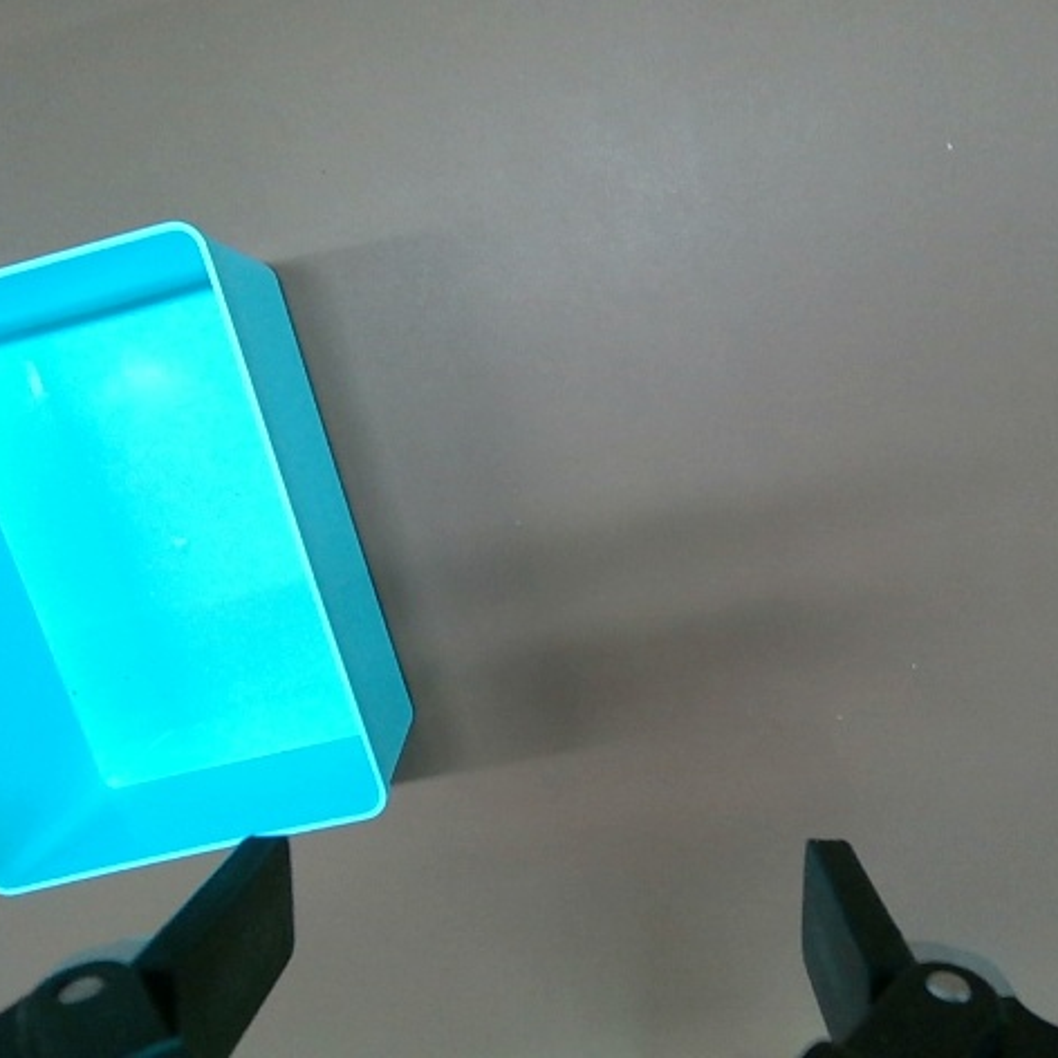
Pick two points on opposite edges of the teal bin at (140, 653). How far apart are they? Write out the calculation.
Real span ≈ 32.3 cm
Edge pixels: (31, 260), (194, 852)
Apparent span = sqrt((194 - 31)^2 + (852 - 260)^2) = 614 px
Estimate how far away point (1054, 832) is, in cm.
58.0
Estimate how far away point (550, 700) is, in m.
0.566
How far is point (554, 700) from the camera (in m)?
0.566
